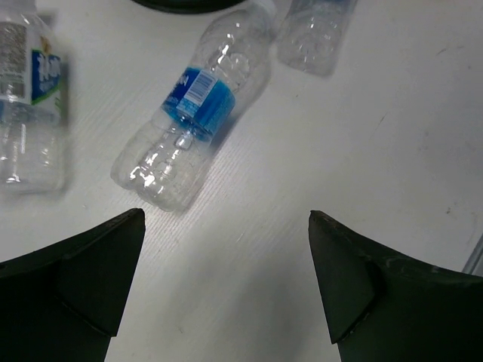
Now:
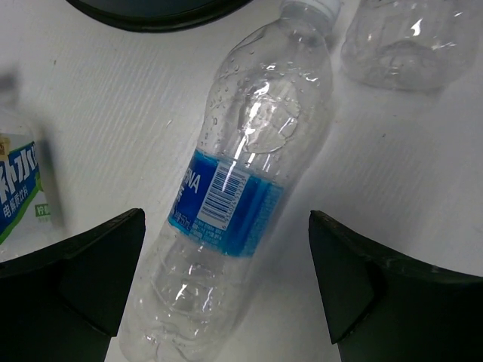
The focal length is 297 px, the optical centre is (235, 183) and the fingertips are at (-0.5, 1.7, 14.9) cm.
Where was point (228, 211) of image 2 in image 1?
[203, 96]
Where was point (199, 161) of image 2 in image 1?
[189, 70]
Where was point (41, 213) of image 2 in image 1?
[58, 104]
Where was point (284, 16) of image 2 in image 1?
[247, 8]
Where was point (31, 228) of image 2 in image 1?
[51, 109]
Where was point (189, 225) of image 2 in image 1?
[177, 102]
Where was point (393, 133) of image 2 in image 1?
[302, 95]
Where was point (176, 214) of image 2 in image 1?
[169, 99]
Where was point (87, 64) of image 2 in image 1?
[111, 20]
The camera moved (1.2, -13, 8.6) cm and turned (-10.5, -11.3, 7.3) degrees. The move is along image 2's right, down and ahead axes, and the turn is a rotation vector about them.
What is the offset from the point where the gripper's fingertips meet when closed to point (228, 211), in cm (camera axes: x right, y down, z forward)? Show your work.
In image 1: (203, 96)
Lens distortion: small
Without the rotation = (203, 96) rotated by (10.5, 11.3, -7.3) degrees = (246, 35)
Shift in y = 35 - 211 = -176 px
Pixels from centre = 35 - 183 = -148 px
Depth = (focal length × move down - pixels from centre × move ahead) / shift = (297 × (-13) - (-148) × 8.6) / (-176) = (-3861 - (-1272.8)) / (-176) = -2588.2 / (-176) = 14.7 cm
Right of the camera = (x - centre x) × depth / focal length = (228 - 235) × 14.7 / 297 = -0.3 cm
Down from the camera = (y - centre y) × depth / focal length = (211 - 183) × 14.7 / 297 = 1.4 cm
From the fingertips = (right, down, depth) - fingertips = (-0.3, 1.4, 14.7) - (-0.5, 1.7, 14.9) = (0.2, -0.3, -0.2) cm
Between the fingers? yes
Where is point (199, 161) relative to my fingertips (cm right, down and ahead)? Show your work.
In image 1: (189, 70)
Lens distortion: small
Without the rotation = (189, 70) rotated by (10.5, 11.3, -7.3) degrees = (228, 9)
Shift in y = 9 - 161 = -152 px
Pixels from centre = 9 - 183 = -174 px
Depth = (focal length × move down - pixels from centre × move ahead) / shift = (297 × (-13) - (-174) × 8.6) / (-152) = (-3861 - (-1496.4)) / (-152) = -2364.6 / (-152) = 15.6 cm
Right of the camera = (x - centre x) × depth / focal length = (199 - 235) × 15.6 / 297 = -1.9 cm
Down from the camera = (y - centre y) × depth / focal length = (161 - 183) × 15.6 / 297 = -1.2 cm
From the fingertips = (right, down, depth) - fingertips = (-1.9, -1.2, 15.6) - (-0.5, 1.7, 14.9) = (-1.4, -2.9, 0.7) cm
Between the fingers? no
